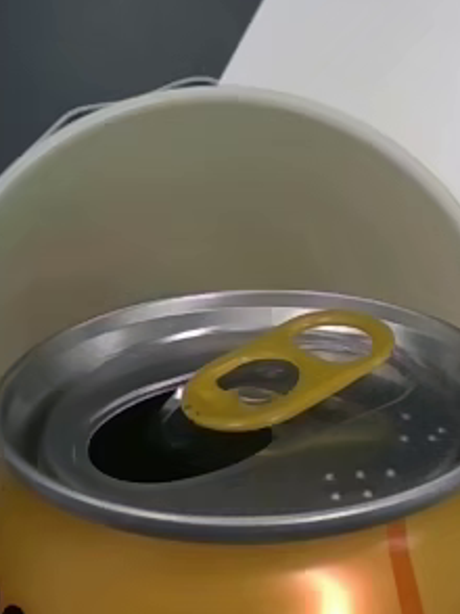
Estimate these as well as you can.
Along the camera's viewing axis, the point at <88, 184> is 336 millimeters out.
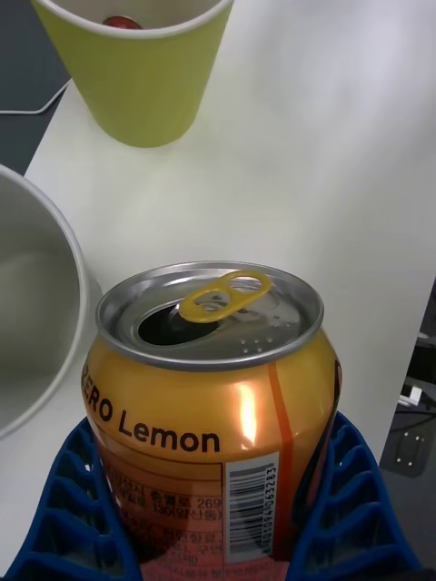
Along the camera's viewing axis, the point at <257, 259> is 507 millimeters out.
